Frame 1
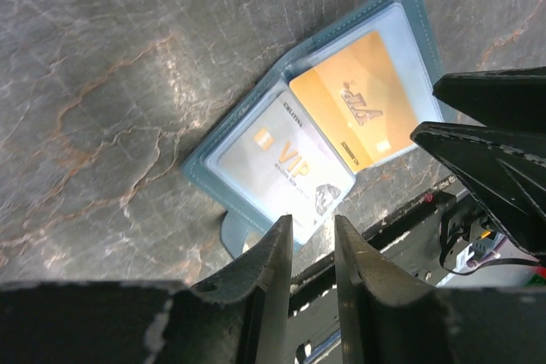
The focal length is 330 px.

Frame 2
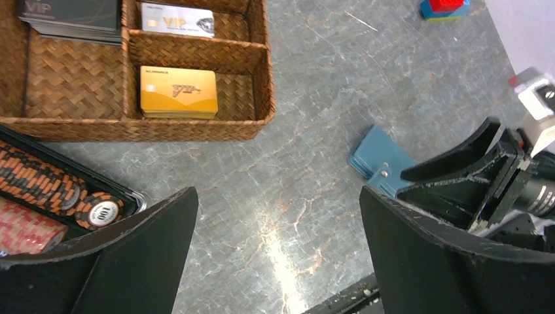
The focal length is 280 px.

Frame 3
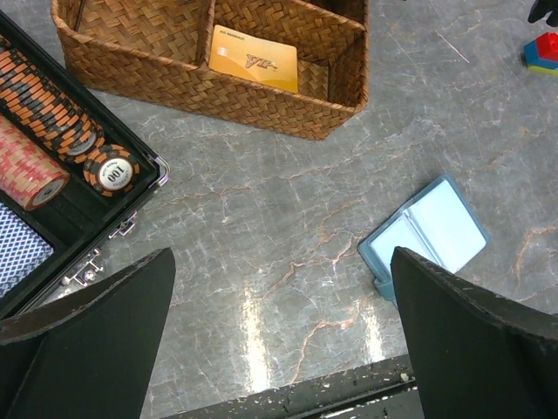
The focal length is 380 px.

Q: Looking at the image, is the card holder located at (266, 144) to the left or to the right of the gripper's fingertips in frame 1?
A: left
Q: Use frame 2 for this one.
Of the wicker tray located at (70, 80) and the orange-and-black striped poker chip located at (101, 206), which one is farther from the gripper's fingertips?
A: wicker tray
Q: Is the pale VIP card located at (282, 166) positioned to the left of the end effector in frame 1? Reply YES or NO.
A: YES
